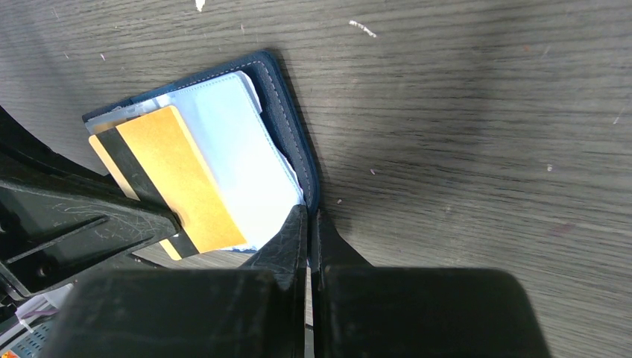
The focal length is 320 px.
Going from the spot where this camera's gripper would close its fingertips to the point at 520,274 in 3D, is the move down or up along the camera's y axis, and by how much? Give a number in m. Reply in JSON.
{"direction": "down", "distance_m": 0.018}

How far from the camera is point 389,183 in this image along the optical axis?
125 millimetres

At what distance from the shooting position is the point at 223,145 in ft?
0.48

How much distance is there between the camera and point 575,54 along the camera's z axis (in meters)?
0.08

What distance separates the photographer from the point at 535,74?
0.280 feet

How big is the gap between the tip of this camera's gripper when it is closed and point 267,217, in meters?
0.03

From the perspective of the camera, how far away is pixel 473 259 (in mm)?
125

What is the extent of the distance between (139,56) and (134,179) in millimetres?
64

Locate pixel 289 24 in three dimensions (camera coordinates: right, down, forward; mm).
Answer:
(-10, -53, 110)

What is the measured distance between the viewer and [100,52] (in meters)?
0.17

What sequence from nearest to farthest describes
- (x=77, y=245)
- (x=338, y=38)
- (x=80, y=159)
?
1. (x=338, y=38)
2. (x=77, y=245)
3. (x=80, y=159)

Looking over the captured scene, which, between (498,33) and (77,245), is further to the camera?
(77,245)

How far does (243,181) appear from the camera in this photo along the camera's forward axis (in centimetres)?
15.3

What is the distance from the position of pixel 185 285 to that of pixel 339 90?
3.71 inches

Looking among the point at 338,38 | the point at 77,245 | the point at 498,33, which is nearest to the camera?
the point at 498,33

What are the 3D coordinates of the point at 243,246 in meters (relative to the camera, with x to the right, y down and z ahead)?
(-0.043, 0.038, 0.184)

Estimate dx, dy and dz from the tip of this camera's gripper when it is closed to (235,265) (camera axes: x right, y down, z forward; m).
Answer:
(-0.052, 0.040, 0.066)

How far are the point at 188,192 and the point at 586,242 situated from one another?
0.17m

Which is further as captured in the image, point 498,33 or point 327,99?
point 327,99

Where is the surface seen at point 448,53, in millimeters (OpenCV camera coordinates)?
(38, -37, 93)

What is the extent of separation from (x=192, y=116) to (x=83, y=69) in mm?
93

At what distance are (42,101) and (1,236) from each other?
114 millimetres

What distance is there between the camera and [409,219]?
0.13 m

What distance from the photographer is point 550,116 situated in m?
0.09

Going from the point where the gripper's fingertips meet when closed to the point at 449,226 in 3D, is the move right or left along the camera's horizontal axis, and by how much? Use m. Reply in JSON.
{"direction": "right", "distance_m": 0.053}

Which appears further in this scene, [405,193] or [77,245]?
[77,245]
